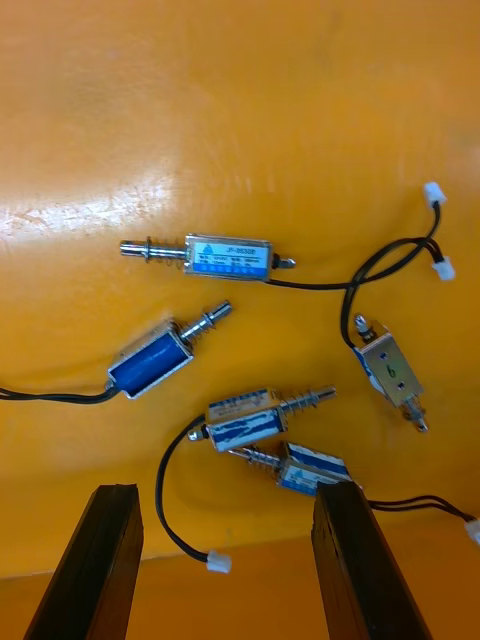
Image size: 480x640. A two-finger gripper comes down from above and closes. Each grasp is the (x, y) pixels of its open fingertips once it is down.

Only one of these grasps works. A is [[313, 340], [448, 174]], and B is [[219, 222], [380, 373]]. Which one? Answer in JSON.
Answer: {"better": "A", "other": "too_narrow"}

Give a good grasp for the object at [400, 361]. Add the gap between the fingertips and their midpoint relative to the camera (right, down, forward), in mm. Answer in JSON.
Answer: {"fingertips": [[245, 206], [447, 308]], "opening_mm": 90, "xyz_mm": [46, -19, 149]}

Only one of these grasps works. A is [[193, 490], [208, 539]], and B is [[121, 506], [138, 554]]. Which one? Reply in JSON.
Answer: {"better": "A", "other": "misses"}

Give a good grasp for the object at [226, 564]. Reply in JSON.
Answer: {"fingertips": [[142, 521], [198, 487]]}

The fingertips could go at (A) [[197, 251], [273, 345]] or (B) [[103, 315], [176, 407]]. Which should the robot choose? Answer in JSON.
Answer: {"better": "B", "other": "slips"}

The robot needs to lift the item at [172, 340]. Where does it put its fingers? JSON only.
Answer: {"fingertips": [[111, 322], [168, 402]]}

